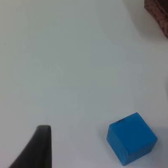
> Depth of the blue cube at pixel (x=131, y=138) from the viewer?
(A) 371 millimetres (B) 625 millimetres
(A) 371 millimetres
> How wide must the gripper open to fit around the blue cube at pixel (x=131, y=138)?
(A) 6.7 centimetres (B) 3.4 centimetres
(A) 6.7 centimetres
